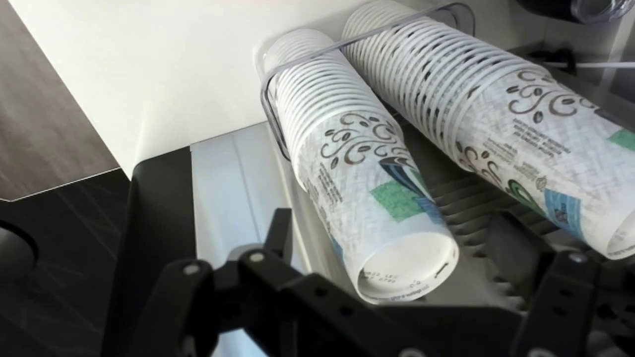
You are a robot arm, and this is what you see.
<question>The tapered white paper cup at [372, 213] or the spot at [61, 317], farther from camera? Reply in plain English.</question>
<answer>In this photo, of the tapered white paper cup at [372, 213] and the spot at [61, 317], the more distant one is the spot at [61, 317].</answer>
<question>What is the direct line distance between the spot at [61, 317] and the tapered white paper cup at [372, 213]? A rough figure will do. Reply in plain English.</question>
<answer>A string stretched from the spot at [61, 317] to the tapered white paper cup at [372, 213] would measure 2054 mm.</answer>
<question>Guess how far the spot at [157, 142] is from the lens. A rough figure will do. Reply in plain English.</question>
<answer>Measured from the camera, the spot at [157, 142] is 437 mm away.</answer>
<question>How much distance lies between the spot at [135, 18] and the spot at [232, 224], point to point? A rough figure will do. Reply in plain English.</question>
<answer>The real-world distance between the spot at [135, 18] and the spot at [232, 224] is approximately 223 mm.</answer>
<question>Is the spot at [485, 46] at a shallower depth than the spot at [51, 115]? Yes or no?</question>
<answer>Yes</answer>
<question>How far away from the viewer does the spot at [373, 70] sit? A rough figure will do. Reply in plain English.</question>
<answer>The spot at [373, 70] is at a depth of 359 mm.</answer>
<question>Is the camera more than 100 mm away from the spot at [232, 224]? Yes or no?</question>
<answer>Yes</answer>
